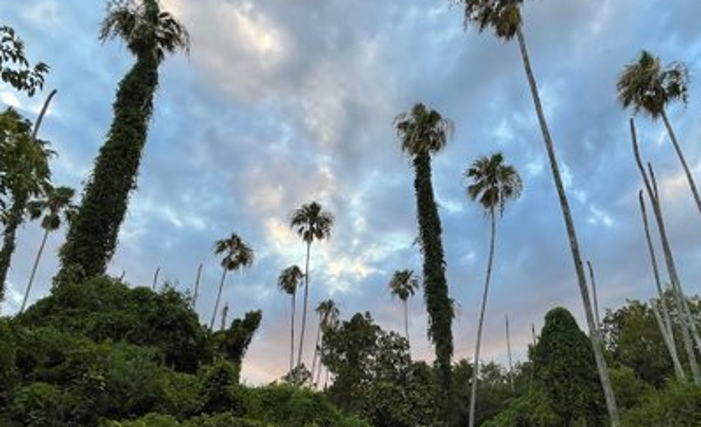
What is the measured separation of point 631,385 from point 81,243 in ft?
88.5

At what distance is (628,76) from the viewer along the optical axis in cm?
2422

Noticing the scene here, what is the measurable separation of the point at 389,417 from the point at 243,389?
1320 cm

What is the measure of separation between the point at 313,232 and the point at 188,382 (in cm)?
3347

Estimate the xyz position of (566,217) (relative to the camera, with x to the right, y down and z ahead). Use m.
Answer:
(7.22, 0.11, 19.43)

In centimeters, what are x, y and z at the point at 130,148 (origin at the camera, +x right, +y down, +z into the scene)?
(-904, -272, 2562)

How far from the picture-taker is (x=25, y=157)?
13.5ft

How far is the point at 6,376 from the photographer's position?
11.8m

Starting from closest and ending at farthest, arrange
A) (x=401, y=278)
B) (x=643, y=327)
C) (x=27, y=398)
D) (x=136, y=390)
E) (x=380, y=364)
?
(x=27, y=398) → (x=136, y=390) → (x=380, y=364) → (x=643, y=327) → (x=401, y=278)

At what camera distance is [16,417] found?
35.7ft

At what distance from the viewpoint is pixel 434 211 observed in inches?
1311

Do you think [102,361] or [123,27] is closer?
[102,361]

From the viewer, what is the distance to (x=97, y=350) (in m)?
13.5

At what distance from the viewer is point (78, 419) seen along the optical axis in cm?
1162

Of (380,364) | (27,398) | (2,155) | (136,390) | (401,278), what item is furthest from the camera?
(401,278)

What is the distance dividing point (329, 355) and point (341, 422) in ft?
98.1

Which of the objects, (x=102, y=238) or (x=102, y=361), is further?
(x=102, y=238)

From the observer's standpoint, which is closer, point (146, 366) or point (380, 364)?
point (146, 366)

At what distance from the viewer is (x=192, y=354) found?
785 inches

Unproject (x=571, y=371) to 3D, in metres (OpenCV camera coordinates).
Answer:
(8.97, 6.38, 23.72)

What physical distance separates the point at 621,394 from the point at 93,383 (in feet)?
88.7

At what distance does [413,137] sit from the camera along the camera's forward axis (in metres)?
35.0

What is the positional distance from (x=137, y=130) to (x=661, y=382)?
36.2m
